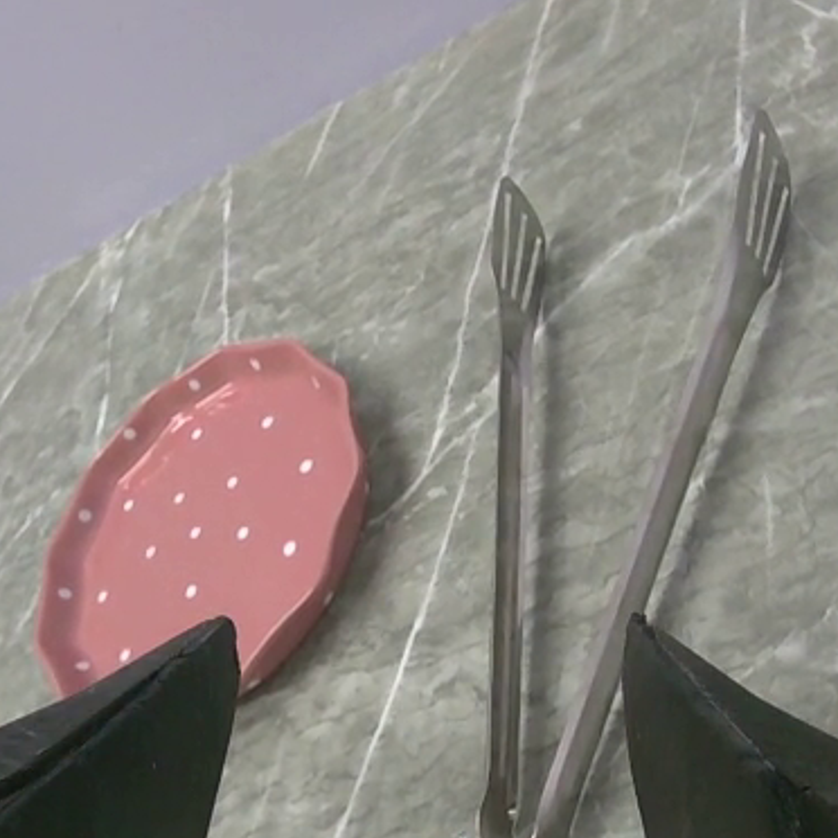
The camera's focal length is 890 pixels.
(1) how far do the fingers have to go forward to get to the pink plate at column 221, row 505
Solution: 19 centimetres in the pointing direction.
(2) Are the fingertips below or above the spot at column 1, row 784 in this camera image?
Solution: The fingertips appear above the spot at column 1, row 784 in the camera image.
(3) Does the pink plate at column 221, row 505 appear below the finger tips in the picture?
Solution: No.
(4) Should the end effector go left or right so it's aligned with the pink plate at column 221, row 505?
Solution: Left, no doubt.
